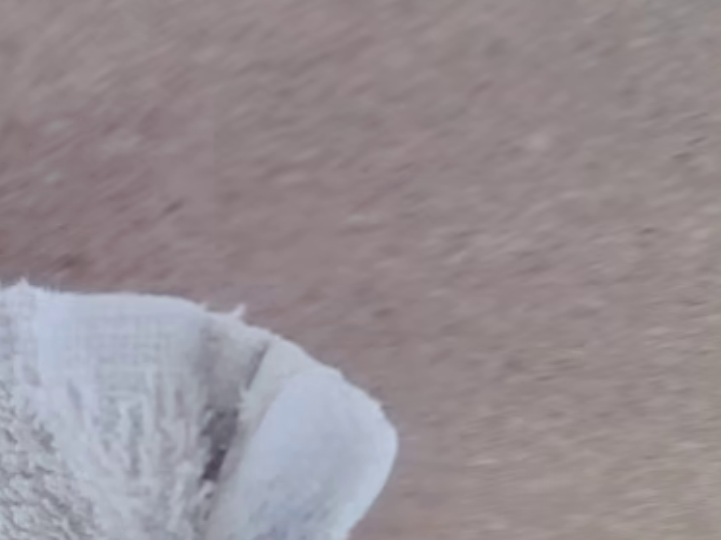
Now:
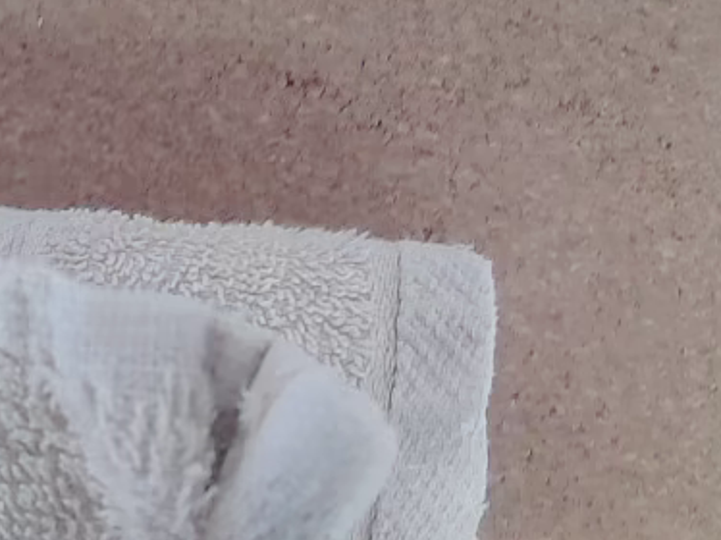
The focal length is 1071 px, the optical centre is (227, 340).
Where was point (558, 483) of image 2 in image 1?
out of view
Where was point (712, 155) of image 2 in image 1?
out of view
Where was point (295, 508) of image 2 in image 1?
moved
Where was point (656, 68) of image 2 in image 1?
out of view
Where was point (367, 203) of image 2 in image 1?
out of view
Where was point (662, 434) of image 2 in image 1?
out of view
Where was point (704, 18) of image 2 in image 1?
out of view
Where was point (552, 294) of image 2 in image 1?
out of view
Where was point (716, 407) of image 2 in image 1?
out of view
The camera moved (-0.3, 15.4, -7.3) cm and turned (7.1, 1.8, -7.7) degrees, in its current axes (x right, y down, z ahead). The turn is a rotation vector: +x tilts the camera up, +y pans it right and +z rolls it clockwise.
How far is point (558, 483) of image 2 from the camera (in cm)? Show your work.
Same point in image 1: out of view, so can't triangulate
Depth ≈ 17.5 cm
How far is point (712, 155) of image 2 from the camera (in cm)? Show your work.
Same point in image 1: out of view, so can't triangulate
Depth ≈ 18.0 cm
